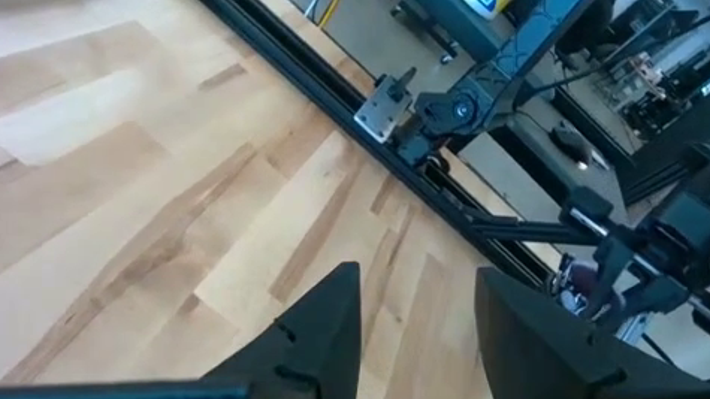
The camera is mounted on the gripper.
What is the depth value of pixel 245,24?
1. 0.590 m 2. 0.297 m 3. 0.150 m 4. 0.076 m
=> 1. 0.590 m
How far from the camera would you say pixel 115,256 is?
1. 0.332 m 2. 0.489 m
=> 1. 0.332 m
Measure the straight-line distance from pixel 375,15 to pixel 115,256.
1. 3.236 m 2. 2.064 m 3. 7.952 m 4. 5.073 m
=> 1. 3.236 m
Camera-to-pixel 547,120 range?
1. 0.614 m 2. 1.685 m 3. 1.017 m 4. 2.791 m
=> 3. 1.017 m
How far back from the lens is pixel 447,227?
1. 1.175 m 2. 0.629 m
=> 2. 0.629 m
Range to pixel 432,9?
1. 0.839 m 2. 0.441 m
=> 1. 0.839 m
